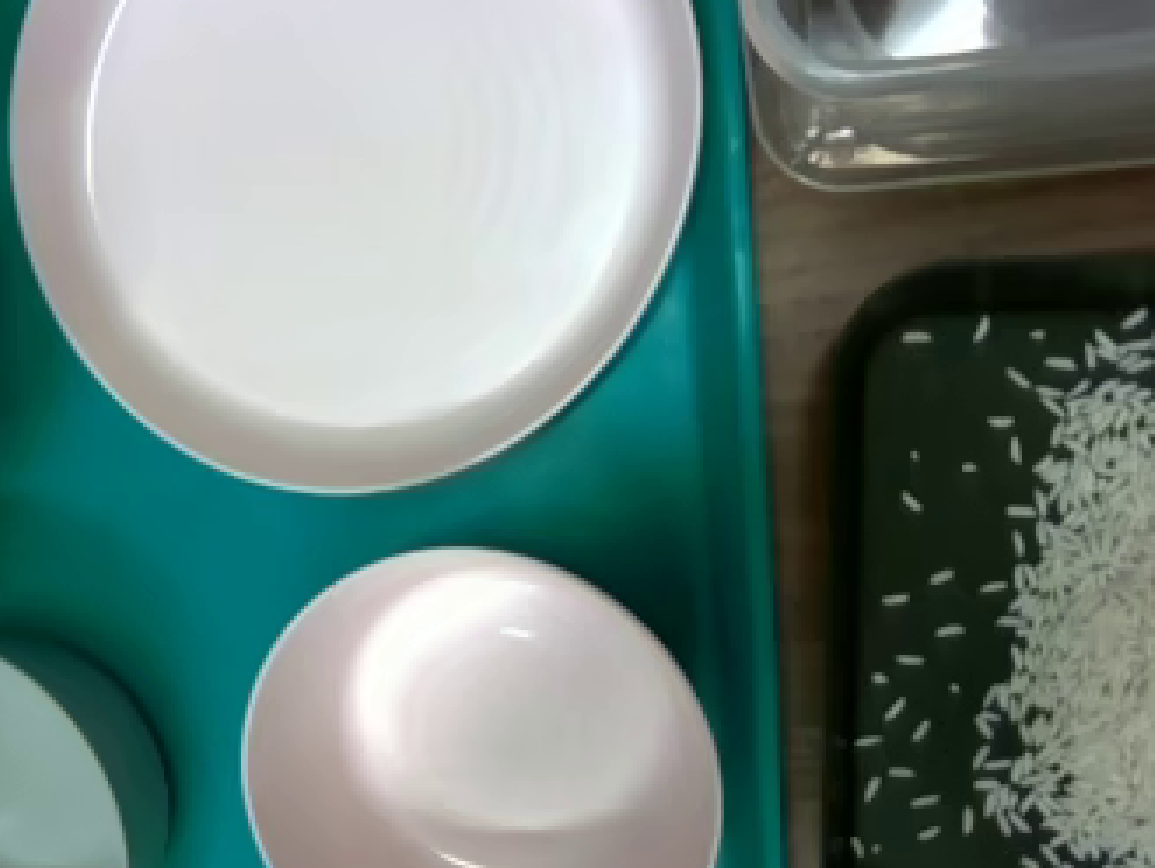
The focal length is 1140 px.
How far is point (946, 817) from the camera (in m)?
0.292
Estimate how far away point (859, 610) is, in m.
0.290
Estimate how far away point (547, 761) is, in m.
0.307
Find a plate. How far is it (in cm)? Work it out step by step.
Position in the image: (358, 173)
Endpoints: (15, 203), (687, 203)
Span in pixels = 687 - 15 = 672 px
Physical span ≈ 18.2 cm
Depth = focal length · physical span / span in pixels = 1140 · 18.2 / 672 = 30.9 cm
